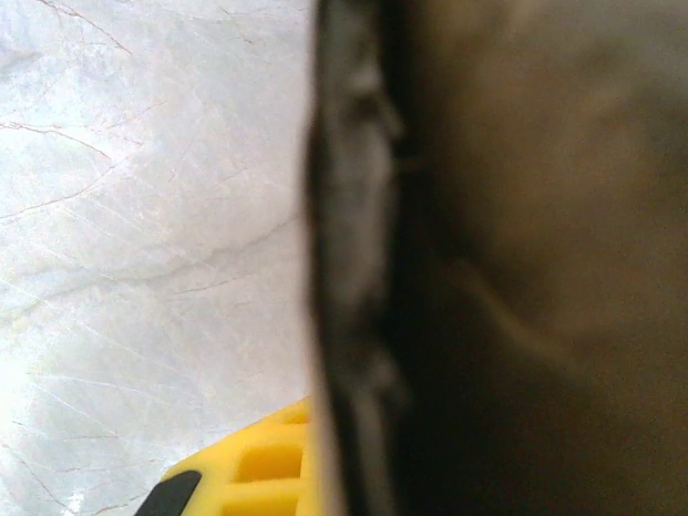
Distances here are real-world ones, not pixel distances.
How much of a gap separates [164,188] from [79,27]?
0.288ft

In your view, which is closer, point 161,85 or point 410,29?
point 161,85

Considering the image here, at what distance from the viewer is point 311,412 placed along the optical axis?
8.3 cm

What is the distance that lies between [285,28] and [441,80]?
9.3cm

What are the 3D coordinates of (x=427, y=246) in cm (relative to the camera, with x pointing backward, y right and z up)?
(-23.7, 4.5, 0.6)

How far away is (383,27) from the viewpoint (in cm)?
25.2

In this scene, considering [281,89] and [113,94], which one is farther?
[281,89]

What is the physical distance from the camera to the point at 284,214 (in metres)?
0.248

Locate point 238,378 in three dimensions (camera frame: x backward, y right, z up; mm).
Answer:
(-246, -60, -68)

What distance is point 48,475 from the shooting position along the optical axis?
220 millimetres

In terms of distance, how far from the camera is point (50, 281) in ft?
0.707

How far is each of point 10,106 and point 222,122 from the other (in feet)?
0.325

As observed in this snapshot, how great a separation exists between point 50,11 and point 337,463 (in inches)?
9.86

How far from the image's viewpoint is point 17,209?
0.209 metres

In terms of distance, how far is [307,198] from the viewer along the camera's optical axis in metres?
0.250

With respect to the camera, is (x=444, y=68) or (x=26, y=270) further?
(x=444, y=68)

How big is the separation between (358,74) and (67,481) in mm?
272

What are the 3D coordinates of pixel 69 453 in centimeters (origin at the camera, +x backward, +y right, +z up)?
(-22.3, -14.3, -10.2)

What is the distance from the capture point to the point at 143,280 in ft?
0.749

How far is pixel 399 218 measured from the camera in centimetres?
24.1
